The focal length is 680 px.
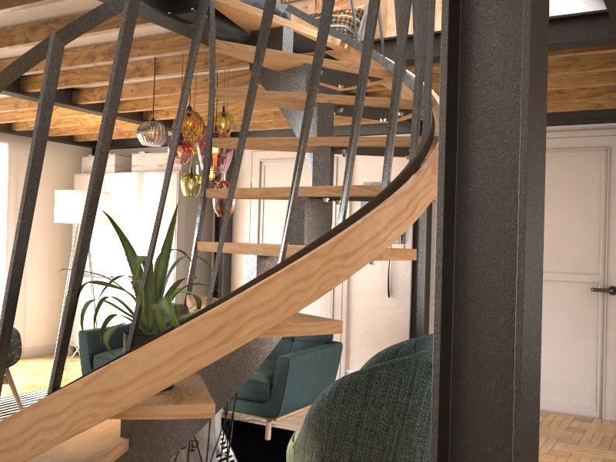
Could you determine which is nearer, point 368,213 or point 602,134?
point 368,213

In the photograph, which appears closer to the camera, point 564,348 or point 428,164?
point 428,164

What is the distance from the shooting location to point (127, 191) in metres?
7.23

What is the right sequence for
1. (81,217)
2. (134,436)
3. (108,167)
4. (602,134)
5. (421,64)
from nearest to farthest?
1. (134,436)
2. (421,64)
3. (602,134)
4. (81,217)
5. (108,167)

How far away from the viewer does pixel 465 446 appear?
1079mm

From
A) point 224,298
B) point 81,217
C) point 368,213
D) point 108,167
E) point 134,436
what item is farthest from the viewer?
point 108,167

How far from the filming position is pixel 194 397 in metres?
2.03

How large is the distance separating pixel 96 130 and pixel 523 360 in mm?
6627

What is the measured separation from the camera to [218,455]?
425cm

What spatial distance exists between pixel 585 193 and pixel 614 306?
93 cm

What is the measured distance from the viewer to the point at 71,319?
6.53ft

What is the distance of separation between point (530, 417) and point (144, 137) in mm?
3651

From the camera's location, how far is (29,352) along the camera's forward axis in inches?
293

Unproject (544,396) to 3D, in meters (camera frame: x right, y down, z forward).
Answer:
(1.95, 1.37, 5.58)

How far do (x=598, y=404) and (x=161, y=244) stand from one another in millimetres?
4308

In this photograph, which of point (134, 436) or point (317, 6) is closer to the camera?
point (134, 436)

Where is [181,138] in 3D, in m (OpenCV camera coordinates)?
(-0.76, -0.56, 4.13)

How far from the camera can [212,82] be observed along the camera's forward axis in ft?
9.98

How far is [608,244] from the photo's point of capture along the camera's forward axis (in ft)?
17.5

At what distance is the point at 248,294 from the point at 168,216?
5.13 meters

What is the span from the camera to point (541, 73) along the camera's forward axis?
106 cm

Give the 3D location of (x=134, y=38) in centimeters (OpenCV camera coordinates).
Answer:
(-100, -112, 398)

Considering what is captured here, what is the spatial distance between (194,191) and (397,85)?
2.12 metres
